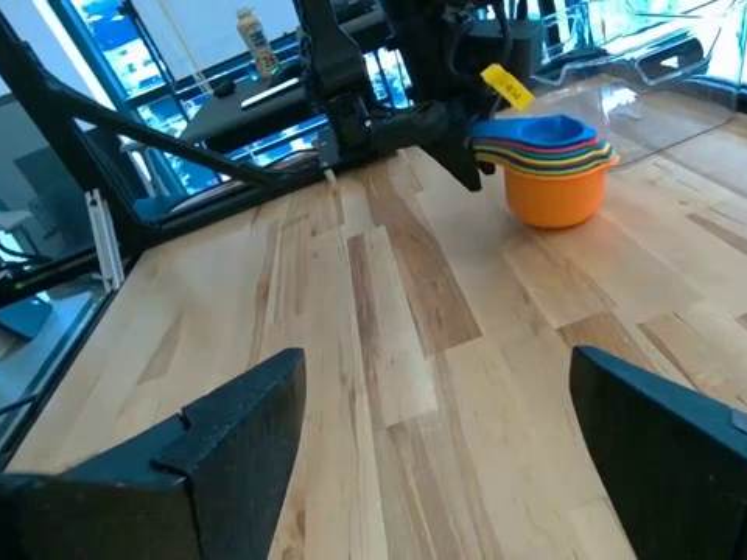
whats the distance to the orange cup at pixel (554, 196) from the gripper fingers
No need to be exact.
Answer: 32 centimetres.
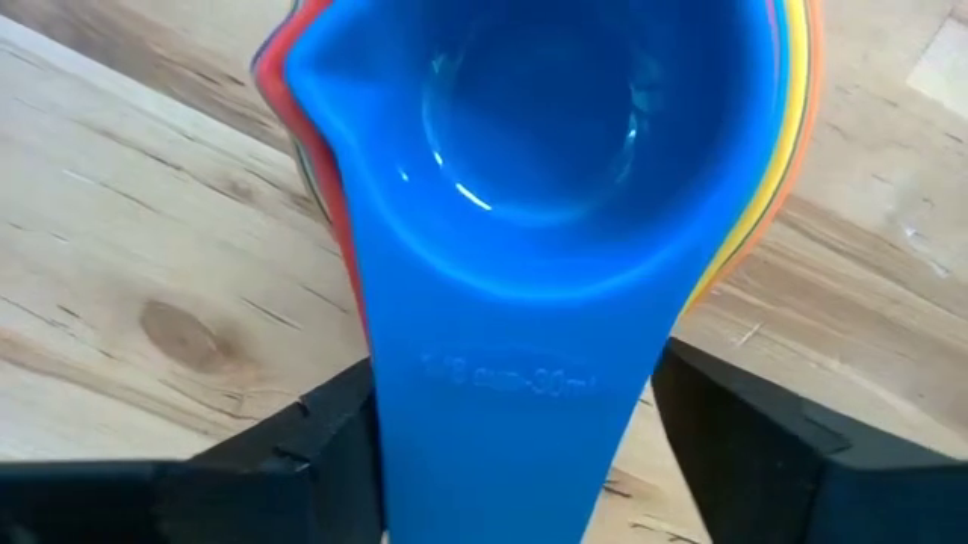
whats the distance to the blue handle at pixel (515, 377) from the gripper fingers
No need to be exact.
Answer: 4 centimetres.
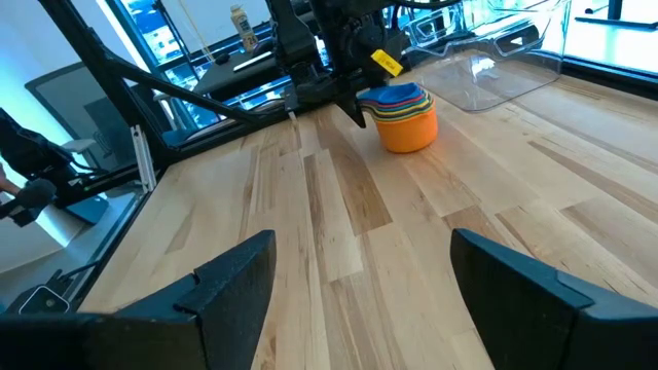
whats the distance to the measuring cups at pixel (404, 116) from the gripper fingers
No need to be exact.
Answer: 34 centimetres.
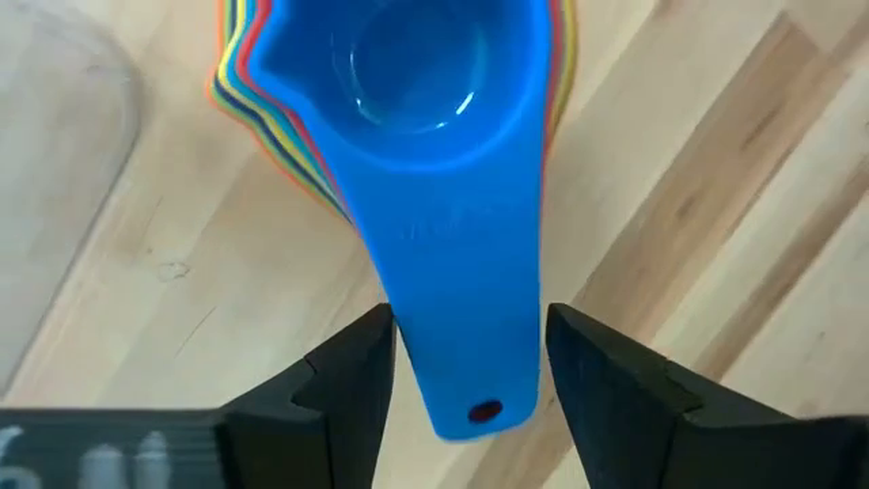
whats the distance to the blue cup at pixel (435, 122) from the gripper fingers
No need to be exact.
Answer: 5 centimetres.
